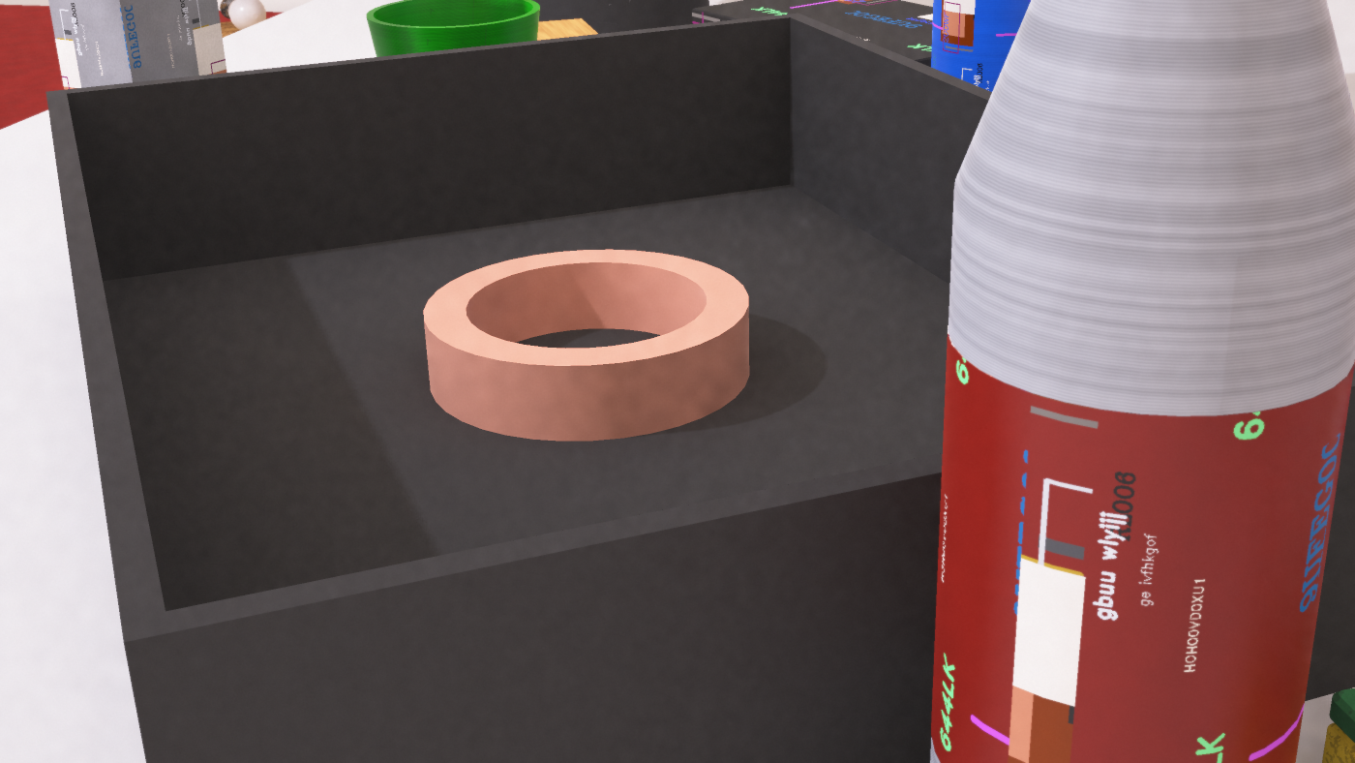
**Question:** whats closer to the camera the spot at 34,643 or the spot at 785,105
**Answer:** the spot at 34,643

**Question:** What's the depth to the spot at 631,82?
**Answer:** around 26.5 in

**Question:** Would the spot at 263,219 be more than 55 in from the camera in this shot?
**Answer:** no

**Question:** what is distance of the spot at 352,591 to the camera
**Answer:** around 10.5 in

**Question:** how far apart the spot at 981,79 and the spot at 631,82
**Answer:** around 5.8 in

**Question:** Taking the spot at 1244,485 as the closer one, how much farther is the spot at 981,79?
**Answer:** around 18.2 in

